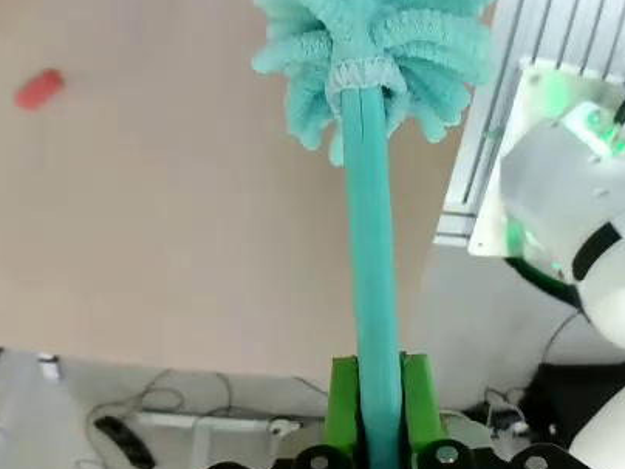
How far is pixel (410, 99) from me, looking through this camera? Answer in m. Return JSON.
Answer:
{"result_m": 0.130}
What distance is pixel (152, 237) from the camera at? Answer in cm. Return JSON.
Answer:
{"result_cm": 46.9}
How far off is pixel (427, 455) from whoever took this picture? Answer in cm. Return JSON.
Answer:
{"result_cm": 10.2}
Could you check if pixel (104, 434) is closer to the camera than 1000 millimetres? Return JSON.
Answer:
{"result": false}
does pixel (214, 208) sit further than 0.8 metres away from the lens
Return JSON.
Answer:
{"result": false}
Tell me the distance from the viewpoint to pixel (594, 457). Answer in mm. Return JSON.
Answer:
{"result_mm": 345}
